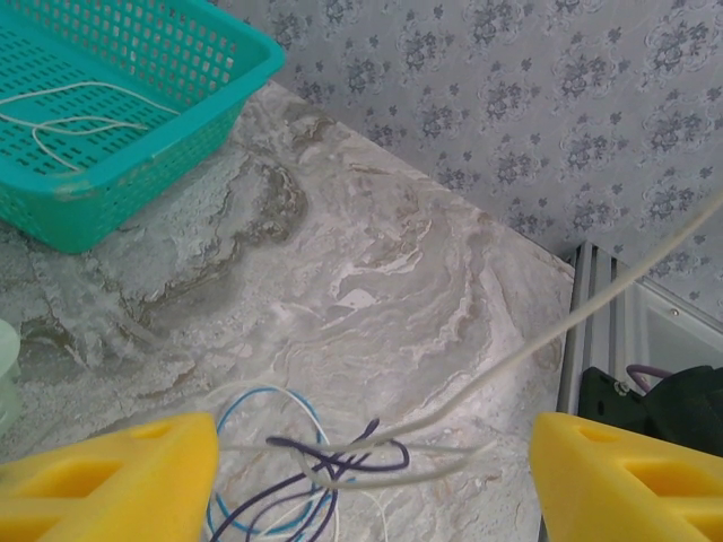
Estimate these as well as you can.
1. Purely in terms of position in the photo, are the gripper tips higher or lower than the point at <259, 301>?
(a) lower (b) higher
a
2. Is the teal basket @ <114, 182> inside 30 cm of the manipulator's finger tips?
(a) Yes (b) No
a
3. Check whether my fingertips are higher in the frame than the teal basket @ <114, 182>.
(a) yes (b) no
b
